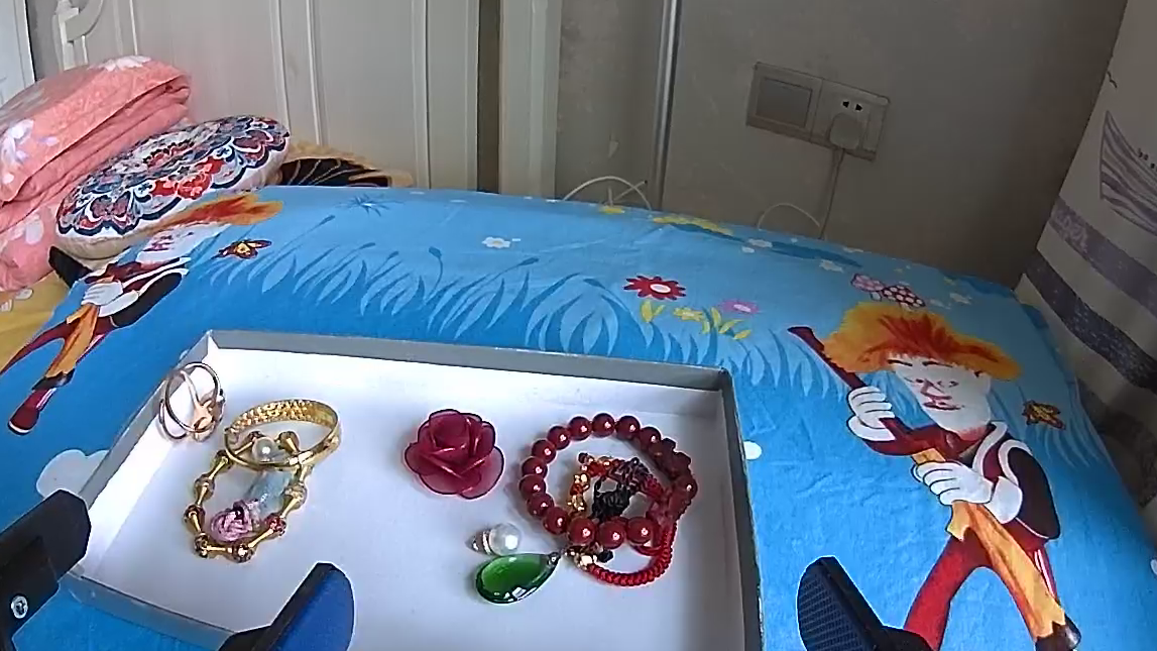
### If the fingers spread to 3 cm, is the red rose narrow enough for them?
nope

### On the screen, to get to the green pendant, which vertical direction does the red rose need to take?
down

